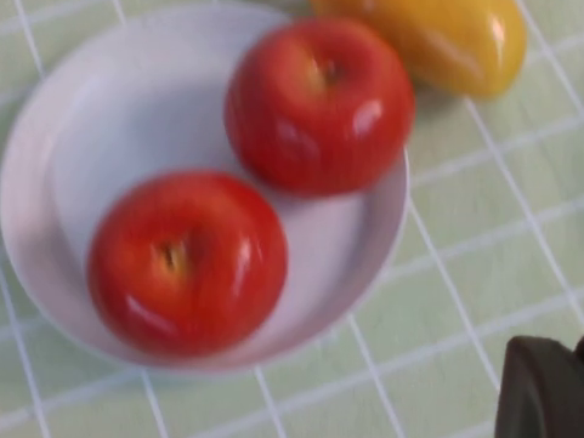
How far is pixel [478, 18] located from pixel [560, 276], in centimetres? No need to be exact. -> 12 centimetres
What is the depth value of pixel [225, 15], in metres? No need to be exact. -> 0.37 metres
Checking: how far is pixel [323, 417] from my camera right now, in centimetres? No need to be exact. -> 32 centimetres
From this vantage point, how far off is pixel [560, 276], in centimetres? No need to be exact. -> 34 centimetres
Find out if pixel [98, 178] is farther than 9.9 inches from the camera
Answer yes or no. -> yes
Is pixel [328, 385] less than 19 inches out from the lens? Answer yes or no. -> yes
